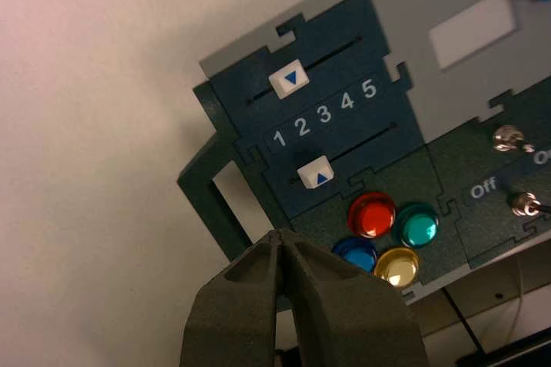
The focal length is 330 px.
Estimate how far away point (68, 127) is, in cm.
26.6
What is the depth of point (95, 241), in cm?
29.8
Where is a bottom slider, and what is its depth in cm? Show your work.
Pixel: (315, 173)
Opposite edges: (302, 181), (330, 165)
Span in the image = √((330 − 302)² + (181 − 165)²) = 32 px
Real span ≈ 1.9 cm
Depth = focal length × real span ÷ span in the image = 330 × 1.9 ÷ 32 = 19.6 cm
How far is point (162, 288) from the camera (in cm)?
32.0
